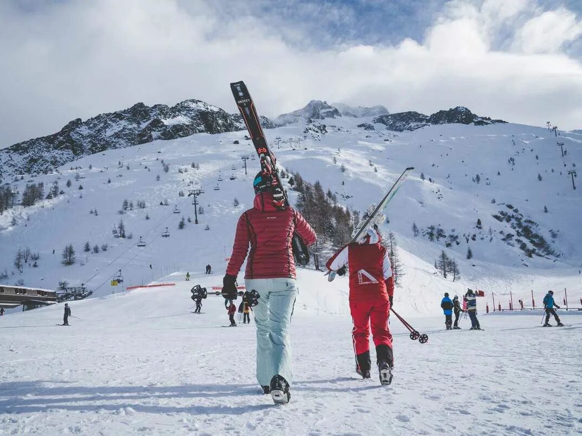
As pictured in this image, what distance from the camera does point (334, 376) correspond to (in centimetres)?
488

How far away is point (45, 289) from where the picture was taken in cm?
3887

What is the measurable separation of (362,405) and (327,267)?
226 centimetres

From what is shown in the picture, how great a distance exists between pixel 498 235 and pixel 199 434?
79294 millimetres

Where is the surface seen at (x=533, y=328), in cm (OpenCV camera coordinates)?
(843, 385, 1293)

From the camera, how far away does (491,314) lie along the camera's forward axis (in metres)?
26.4

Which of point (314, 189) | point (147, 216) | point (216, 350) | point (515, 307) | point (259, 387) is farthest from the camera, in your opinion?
point (314, 189)

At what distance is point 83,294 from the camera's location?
121 ft

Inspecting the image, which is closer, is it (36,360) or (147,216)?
(36,360)

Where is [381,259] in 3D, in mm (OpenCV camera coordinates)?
(1239, 577, 5066)

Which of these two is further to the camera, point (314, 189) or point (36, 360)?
point (314, 189)

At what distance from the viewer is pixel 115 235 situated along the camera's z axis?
5265 centimetres

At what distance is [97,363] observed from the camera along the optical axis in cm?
592

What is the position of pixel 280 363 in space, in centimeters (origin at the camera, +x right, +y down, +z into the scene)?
(-11, 148, 369)

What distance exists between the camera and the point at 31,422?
2.97 meters

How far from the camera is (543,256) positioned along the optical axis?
221ft

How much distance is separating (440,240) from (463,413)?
72457 mm

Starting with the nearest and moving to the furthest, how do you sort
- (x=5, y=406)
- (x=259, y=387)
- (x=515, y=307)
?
(x=5, y=406) → (x=259, y=387) → (x=515, y=307)

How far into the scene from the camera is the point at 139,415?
3186mm

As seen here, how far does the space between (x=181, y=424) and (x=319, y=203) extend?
192 ft

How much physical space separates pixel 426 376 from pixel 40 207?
7346 cm

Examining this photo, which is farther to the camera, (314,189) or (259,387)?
(314,189)

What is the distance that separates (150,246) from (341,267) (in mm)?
48878
